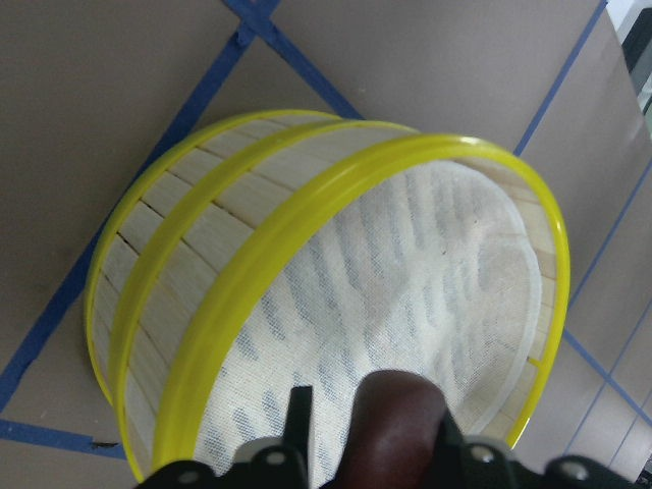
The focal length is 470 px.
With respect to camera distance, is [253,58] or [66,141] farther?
[253,58]

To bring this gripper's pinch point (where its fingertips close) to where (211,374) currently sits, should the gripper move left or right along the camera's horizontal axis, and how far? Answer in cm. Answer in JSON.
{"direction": "left", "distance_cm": 4.8}

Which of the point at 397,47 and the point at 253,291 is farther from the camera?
the point at 397,47

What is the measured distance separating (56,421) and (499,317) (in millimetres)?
250

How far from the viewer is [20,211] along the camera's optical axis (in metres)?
0.20

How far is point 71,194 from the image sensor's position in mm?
215

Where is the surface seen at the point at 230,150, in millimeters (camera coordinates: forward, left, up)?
(203, 43, 40)

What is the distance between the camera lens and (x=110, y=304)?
0.20 m

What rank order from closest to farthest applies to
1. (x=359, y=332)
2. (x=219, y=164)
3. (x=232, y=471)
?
1. (x=232, y=471)
2. (x=219, y=164)
3. (x=359, y=332)

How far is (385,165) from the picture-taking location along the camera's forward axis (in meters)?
0.16

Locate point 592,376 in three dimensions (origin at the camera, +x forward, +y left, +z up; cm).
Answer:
(64.8, -36.1, -18.3)

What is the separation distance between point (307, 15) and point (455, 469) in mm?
230

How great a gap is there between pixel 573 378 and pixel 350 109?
51.4cm

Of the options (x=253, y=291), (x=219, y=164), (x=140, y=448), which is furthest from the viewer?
(x=219, y=164)

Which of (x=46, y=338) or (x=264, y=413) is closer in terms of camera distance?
(x=264, y=413)

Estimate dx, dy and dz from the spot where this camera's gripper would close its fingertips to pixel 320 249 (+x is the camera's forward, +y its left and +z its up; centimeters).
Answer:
(3.6, 1.6, 5.6)

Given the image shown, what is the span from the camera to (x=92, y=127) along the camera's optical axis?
0.21 meters

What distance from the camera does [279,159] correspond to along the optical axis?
178mm

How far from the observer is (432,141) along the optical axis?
172 mm

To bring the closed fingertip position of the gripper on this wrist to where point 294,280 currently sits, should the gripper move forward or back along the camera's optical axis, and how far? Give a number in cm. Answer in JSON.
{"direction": "forward", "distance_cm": 3.3}

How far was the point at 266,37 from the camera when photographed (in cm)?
24.4

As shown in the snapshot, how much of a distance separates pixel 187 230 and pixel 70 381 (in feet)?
0.42

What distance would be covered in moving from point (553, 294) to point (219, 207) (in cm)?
18.8

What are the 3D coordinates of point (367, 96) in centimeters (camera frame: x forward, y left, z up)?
(29.1, -2.3, 9.1)

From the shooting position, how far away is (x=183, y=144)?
22.7 cm

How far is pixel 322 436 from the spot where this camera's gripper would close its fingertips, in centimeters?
8.2

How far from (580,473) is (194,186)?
0.16 meters
